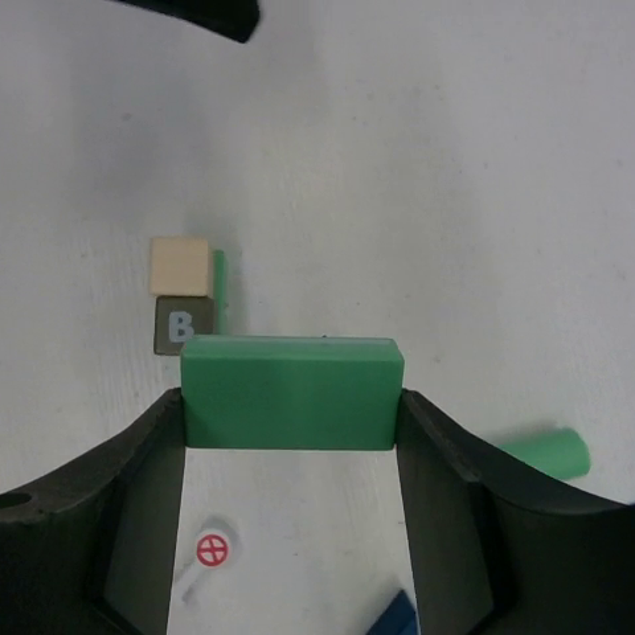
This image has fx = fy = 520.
> Which half of the picture (left or right) would you mask so that the tan cube at x=181, y=258 stays visible?
right
> Suppose a person claims the green block at x=258, y=393 is closer to the lens than the tan cube at x=181, y=258. Is that person right or wrong?
right
> If the photo were read like a map with north at the top, which of the green block at x=258, y=393 or the tan cube at x=181, y=258 would be further south?
the green block
